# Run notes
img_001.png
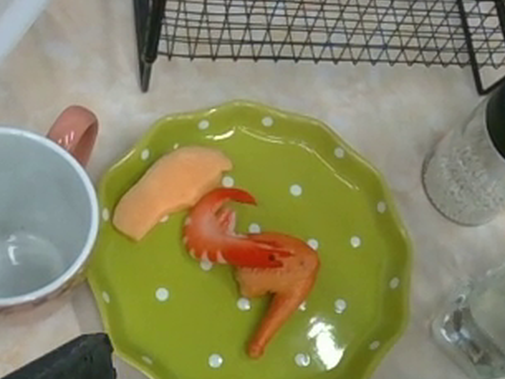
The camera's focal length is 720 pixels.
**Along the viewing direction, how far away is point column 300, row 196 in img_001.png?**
Maybe 0.455 m.

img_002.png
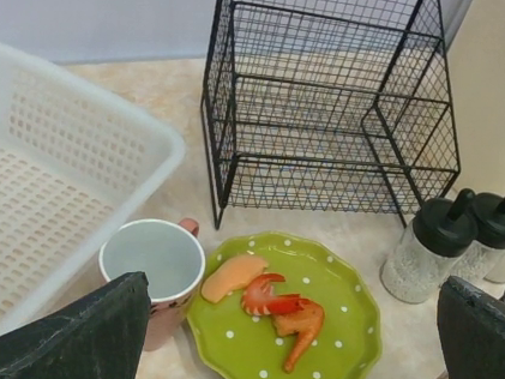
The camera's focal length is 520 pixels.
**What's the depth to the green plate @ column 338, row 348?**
The camera is 0.494 m from the green plate @ column 338, row 348.

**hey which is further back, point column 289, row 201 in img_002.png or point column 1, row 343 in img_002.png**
Point column 289, row 201 in img_002.png is farther.

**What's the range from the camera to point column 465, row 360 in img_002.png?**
0.118 m, roughly.

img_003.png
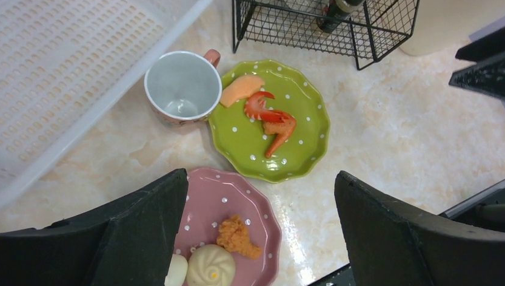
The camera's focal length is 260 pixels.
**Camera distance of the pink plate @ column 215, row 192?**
0.356 m.

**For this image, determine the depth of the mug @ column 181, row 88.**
It's 0.357 m away.

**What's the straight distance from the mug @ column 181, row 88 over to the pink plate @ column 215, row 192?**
About 0.147 m, straight-line.

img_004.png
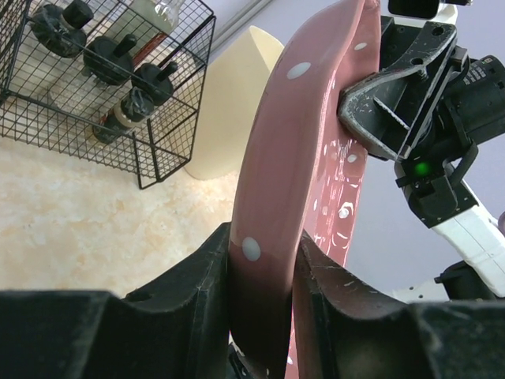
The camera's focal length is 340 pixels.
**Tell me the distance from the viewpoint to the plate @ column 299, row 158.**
Looks like 0.094 m.

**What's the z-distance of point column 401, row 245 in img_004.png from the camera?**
Estimated at 0.812 m.

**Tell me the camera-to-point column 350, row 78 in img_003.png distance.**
It's about 0.487 m away.

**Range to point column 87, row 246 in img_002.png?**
Around 0.402 m.

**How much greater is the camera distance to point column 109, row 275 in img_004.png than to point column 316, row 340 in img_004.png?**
by 0.403 m

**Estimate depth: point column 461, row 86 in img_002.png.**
0.662 m from the camera.

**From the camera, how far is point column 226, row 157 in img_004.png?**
Estimated at 0.667 m.

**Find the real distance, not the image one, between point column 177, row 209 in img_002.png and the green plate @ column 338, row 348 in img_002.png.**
Roughly 0.234 m.

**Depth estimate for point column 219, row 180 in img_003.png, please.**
Depth: 0.358 m.

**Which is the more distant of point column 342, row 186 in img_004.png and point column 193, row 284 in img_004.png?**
Point column 342, row 186 in img_004.png, by depth.

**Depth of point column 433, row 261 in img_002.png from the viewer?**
Maybe 0.511 m.

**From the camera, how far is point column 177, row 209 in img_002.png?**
Depth: 0.590 m.

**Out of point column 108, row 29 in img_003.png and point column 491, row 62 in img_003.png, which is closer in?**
Point column 491, row 62 in img_003.png sits closer.

